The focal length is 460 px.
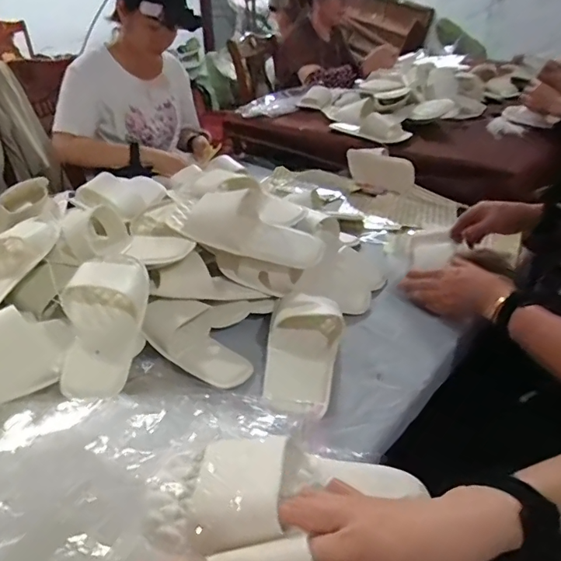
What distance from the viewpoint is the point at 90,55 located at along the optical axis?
1127 millimetres

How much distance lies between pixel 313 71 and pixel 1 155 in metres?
1.033

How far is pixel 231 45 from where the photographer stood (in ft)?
5.955

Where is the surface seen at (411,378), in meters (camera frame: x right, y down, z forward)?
(0.185, 0.138, 0.653)

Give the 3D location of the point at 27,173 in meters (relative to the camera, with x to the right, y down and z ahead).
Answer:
(-0.748, -0.316, 1.365)

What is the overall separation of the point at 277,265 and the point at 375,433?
283 mm

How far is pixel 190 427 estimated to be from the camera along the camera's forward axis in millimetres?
460

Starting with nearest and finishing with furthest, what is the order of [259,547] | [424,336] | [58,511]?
1. [259,547]
2. [58,511]
3. [424,336]

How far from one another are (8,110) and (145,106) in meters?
0.400

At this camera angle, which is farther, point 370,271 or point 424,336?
point 370,271

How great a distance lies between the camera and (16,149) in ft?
4.335

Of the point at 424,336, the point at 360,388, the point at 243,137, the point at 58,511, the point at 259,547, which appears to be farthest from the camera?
the point at 243,137

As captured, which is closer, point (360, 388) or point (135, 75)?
point (360, 388)

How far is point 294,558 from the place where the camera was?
338 mm

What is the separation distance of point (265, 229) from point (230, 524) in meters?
0.460

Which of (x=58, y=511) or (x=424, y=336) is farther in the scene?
(x=424, y=336)

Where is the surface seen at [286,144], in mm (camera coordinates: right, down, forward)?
(17, -390, 1318)

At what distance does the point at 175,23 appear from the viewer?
107.8cm

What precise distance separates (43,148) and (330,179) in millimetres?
870

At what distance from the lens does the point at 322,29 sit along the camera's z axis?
1.658 meters

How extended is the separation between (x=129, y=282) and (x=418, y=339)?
0.442 m

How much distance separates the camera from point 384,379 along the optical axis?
645 millimetres

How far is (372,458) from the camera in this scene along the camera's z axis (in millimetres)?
549
